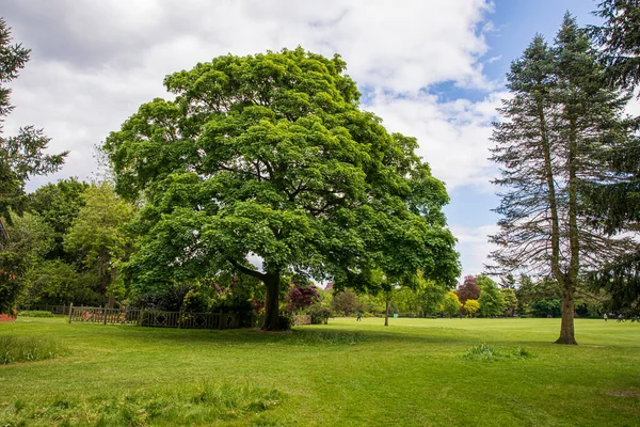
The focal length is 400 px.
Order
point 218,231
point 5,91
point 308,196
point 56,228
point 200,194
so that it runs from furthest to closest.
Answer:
point 56,228
point 308,196
point 200,194
point 218,231
point 5,91

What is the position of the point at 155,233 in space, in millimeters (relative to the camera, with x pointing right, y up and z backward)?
(-6809, -815, -16516)

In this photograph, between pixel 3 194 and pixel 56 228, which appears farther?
pixel 56 228

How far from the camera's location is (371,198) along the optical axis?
65.7 feet

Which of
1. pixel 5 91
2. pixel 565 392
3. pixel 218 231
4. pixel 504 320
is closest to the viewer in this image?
pixel 565 392

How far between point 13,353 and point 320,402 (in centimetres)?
910

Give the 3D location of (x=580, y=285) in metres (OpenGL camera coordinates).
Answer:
(12.47, -3.44, -19.11)

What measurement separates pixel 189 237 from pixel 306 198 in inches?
281

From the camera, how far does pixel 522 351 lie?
527 inches

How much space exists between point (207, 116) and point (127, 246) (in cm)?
2243

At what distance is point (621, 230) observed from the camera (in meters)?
9.83

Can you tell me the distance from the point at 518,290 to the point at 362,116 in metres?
12.2

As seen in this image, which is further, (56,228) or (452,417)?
(56,228)

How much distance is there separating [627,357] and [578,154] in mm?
9523

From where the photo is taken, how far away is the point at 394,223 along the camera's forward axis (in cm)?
1812

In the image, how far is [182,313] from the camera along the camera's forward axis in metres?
25.8

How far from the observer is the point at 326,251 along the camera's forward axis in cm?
1728

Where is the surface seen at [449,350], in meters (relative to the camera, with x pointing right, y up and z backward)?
(4.74, -5.01, -14.62)

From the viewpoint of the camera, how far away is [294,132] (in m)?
17.1

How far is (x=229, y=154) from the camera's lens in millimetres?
17797

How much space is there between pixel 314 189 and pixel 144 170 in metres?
8.75

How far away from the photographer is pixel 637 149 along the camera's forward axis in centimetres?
840

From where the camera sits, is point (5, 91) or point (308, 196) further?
point (308, 196)
